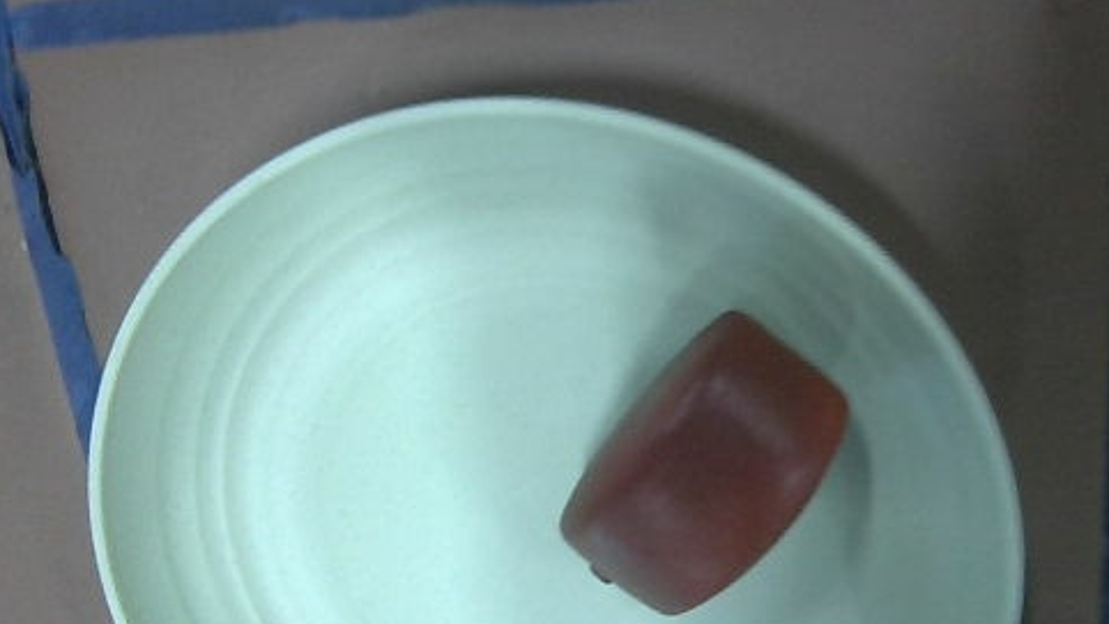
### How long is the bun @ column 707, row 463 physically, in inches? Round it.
It measures roughly 2 inches.

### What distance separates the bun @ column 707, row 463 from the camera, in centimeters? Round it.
Roughly 19 centimeters.

